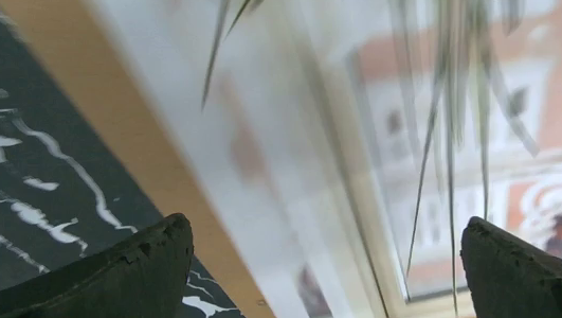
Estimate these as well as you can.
How far is the spot at pixel x=58, y=173 away from the spot at pixel x=465, y=117 (mm)?
About 160 mm.
What depth does the camera see the spot at pixel x=377, y=50 at (mm)?
About 154 mm.
Which is further into the scene, the spot at pixel x=122, y=96 or the spot at pixel x=395, y=253?
The spot at pixel x=395, y=253.
Let me check the distance from the spot at pixel x=225, y=135 to the spot at pixel x=312, y=170. Report lengths in mm.
About 37 mm.
If you measured straight from the spot at pixel x=395, y=253 to the spot at pixel x=122, y=96 with a ruler, what would you get (mm)?
About 139 mm.
